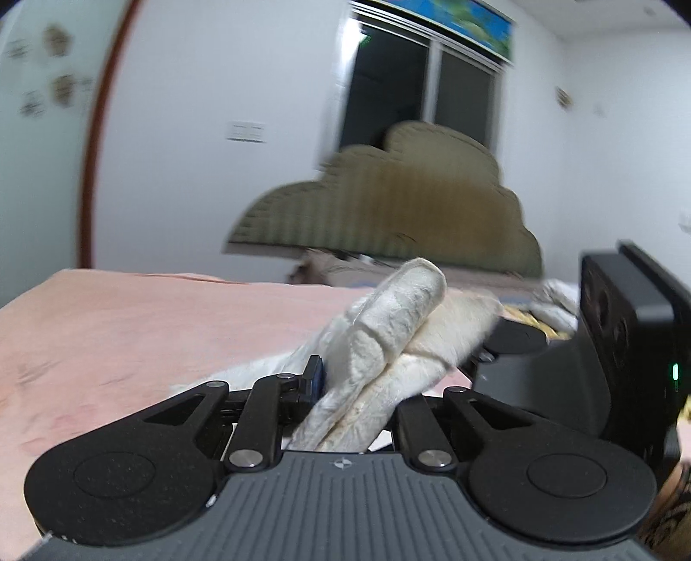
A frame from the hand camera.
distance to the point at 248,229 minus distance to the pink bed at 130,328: 3.2 ft
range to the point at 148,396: 1.0 ft
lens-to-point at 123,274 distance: 2.1 ft
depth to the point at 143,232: 4.3 ft
